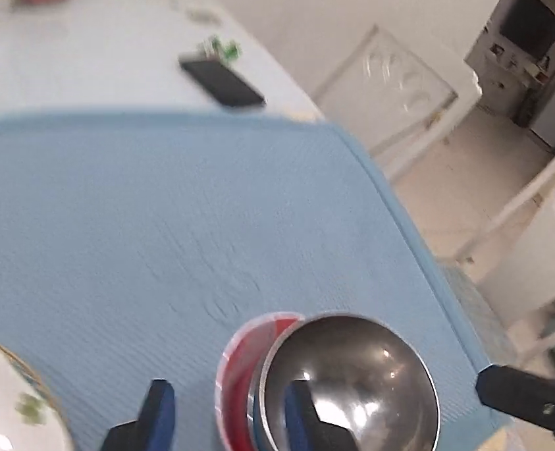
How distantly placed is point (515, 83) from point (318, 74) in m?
3.836

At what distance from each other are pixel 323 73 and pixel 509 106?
3967mm

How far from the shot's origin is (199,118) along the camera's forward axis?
512 millimetres

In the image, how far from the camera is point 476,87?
70.1cm

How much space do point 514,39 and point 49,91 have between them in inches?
174.12

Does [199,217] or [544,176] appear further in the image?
[544,176]

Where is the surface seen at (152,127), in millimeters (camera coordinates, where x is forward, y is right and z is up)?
(468, -149, 123)

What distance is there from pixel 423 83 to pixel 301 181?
0.496m

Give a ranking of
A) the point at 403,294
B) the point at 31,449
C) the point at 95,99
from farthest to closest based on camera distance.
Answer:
the point at 95,99 > the point at 403,294 > the point at 31,449

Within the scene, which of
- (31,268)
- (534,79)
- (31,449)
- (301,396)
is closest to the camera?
(301,396)

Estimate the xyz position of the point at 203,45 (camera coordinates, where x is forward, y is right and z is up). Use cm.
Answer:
(72.8, -13.2, 35.7)

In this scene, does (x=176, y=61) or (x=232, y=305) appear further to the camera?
(x=176, y=61)

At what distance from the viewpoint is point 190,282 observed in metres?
0.342

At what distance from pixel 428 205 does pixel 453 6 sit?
1089 millimetres

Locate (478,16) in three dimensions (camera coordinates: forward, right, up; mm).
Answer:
(1343, 829, 871)

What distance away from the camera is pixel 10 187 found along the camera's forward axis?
1.113 ft

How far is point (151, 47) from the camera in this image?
2.172ft

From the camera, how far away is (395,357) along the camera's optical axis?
0.240 meters

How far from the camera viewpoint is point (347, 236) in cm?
45.4

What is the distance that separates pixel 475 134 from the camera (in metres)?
3.321

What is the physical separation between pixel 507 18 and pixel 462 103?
359.0cm

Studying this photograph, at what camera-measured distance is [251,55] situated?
75.6 cm
